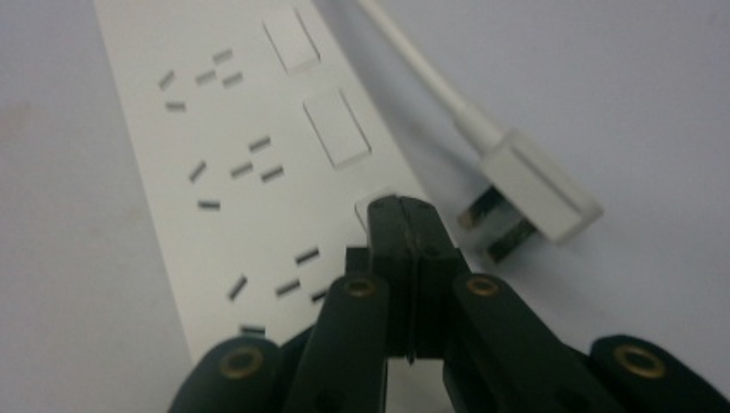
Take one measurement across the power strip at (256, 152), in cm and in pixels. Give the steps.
Real size ≈ 8.6 cm
Edges: (143, 183), (381, 119)
Apparent size = √((381 − 143)² + (183 − 119)²) = 246 px
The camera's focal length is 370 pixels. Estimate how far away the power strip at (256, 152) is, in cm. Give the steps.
Distance from the camera = focal length × real size ÷ apparent size = 370 × 8.6 ÷ 246 = 12.9 cm
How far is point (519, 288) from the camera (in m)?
0.129
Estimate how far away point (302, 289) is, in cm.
11.2
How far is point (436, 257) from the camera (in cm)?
7.6
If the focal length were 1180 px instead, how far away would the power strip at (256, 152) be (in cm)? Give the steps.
Distance from the camera = focal length × real size ÷ apparent size = 1180 × 8.6 ÷ 246 = 41.3 cm
